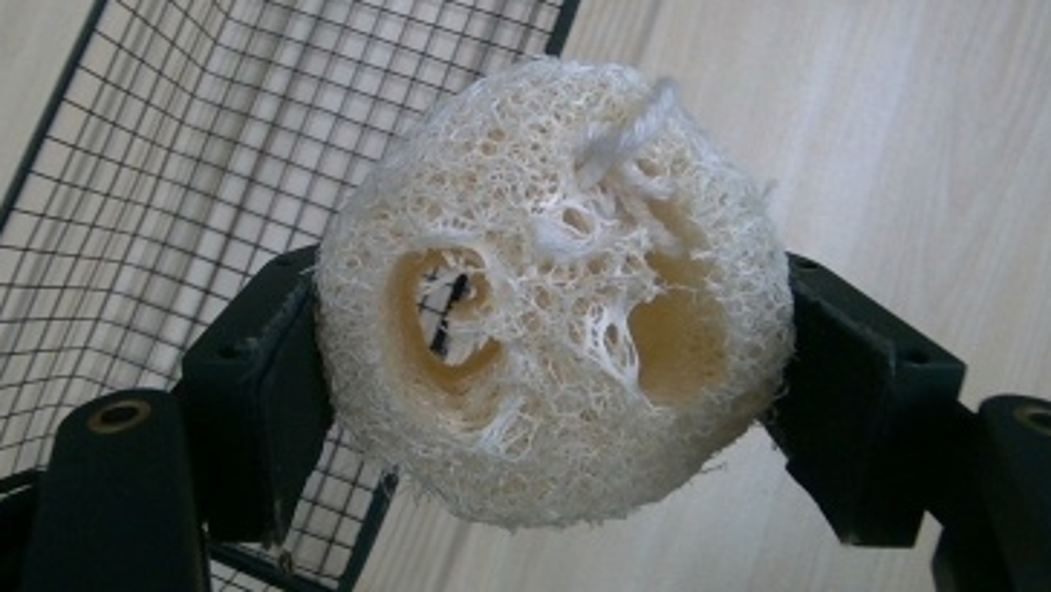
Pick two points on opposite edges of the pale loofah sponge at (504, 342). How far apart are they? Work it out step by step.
Actual span ≈ 5.6 cm
Opposite edges: (373, 455), (720, 158)
Apparent span = √((720 − 373)² + (455 − 158)²) = 457 px
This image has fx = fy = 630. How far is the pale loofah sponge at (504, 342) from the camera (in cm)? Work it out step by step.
Depth = focal length × actual span ÷ apparent span = 630 × 5.6 ÷ 457 = 7.7 cm
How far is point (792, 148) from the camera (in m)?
0.266
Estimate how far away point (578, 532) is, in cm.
25.4
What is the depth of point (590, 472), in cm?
7.6
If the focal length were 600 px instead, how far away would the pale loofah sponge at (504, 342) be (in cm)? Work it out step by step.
Depth = focal length × actual span ÷ apparent span = 600 × 5.6 ÷ 457 = 7.4 cm
